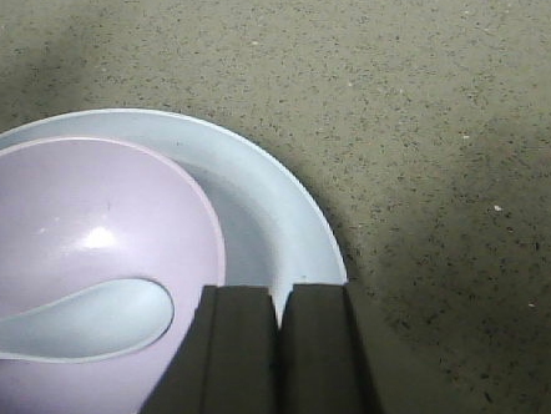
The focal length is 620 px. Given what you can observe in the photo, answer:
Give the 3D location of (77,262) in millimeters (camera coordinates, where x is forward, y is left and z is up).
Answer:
(298, 93, -26)

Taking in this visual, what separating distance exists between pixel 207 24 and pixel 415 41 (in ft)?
0.457

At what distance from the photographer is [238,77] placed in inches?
15.15

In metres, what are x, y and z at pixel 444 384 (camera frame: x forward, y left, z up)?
(0.082, -0.022, -0.023)

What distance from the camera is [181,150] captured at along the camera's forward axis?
324mm

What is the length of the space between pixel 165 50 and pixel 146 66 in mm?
18

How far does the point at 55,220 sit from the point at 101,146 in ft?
0.150

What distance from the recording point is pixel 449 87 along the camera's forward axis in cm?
38.3

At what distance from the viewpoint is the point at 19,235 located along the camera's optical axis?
0.291m

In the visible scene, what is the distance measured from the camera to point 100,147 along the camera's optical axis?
0.915 feet

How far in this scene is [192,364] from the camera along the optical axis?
89 mm

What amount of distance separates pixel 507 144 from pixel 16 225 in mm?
268

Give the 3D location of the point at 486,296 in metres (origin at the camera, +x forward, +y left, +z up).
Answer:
(0.309, -0.104, -0.043)

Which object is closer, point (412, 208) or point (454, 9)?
point (412, 208)

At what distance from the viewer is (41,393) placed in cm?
26.3

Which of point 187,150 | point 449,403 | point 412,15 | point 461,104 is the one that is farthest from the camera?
point 412,15

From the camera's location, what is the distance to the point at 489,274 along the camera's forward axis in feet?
1.034

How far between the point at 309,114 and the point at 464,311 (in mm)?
143

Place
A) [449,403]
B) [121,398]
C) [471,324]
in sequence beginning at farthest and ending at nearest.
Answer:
[471,324] > [121,398] > [449,403]

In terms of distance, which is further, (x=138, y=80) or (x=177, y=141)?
(x=138, y=80)

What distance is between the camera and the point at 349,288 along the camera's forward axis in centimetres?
11.1

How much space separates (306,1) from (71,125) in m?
0.192
